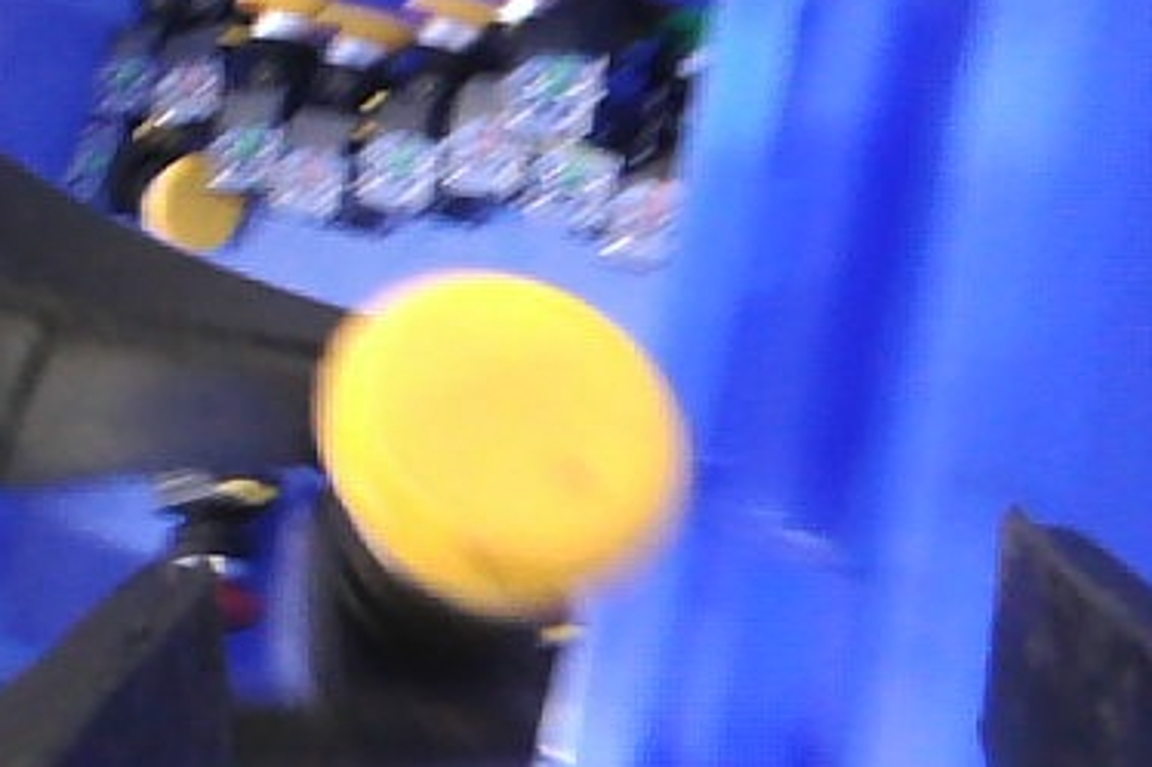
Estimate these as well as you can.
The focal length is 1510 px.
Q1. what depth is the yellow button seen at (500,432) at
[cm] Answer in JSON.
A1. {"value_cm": 15.9}

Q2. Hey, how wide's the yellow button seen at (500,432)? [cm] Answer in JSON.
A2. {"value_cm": 3.7}

